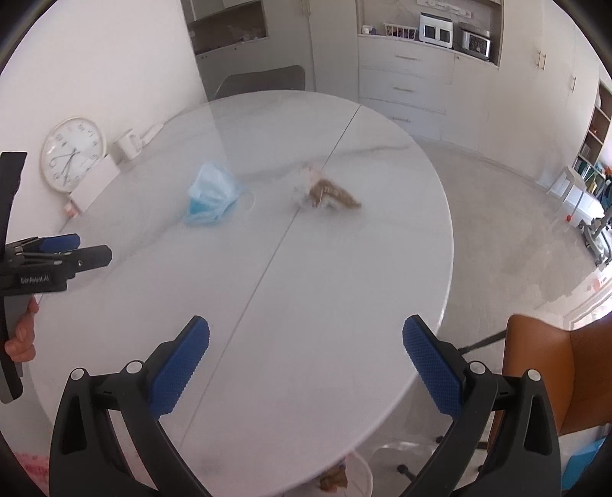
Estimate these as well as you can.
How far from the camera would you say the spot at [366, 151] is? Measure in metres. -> 0.447 metres.
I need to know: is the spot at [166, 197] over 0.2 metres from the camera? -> Yes.
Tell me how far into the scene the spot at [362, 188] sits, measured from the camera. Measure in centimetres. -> 37.9 centimetres.
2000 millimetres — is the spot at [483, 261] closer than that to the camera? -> Yes.
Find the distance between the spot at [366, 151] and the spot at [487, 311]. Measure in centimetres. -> 105.6 centimetres.
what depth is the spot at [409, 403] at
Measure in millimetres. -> 749 millimetres.
